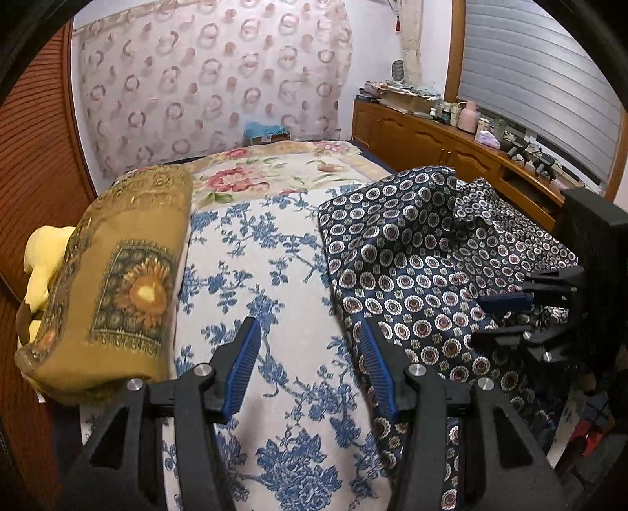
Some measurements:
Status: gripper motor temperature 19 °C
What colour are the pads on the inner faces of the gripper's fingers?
The pads are blue.

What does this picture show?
A bedroom seen past black gripper jaws, with patterned fabrics on a bed and a cluttered wooden cabinet along the wall.

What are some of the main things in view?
Bed, folded fabrics, plush toy, wooden cabinet, curtain, window blind

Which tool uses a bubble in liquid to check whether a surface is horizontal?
A spirit level

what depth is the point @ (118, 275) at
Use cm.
14.2

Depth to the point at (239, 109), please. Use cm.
160.0

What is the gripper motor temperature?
The gripper motor temperature is 19 °C.

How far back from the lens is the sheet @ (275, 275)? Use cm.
23.1

